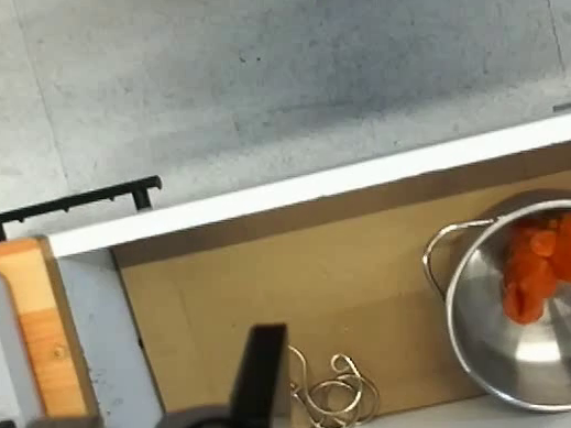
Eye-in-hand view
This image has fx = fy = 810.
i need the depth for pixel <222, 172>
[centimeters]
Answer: Roughly 98.8 cm
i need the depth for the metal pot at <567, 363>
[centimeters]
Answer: Roughly 43.3 cm
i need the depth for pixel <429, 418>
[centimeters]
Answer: Roughly 47.5 cm
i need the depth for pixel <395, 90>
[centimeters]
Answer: Roughly 93.6 cm
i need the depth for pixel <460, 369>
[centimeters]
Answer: Roughly 47.9 cm
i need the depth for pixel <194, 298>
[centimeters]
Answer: Roughly 49.7 cm
